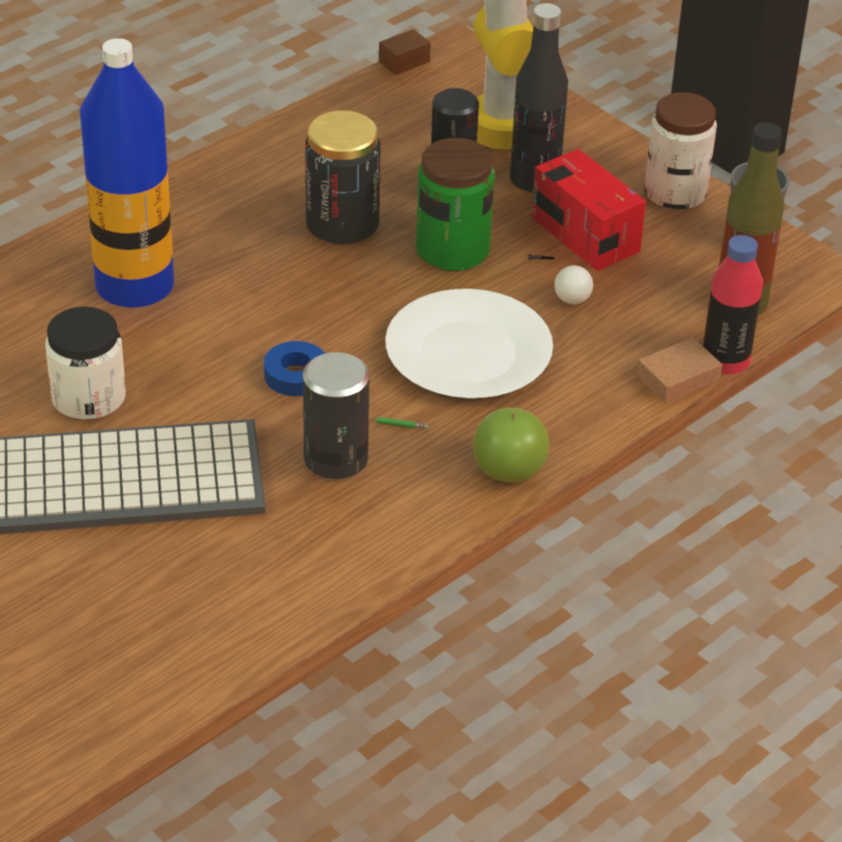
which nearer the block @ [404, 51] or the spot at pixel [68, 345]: the spot at pixel [68, 345]
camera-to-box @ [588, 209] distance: 2.57 m
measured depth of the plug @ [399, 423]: 2.40 m
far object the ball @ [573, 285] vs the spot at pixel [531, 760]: the spot at pixel [531, 760]
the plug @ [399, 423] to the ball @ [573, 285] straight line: 0.28 m
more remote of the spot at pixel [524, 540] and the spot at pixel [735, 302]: the spot at pixel [524, 540]
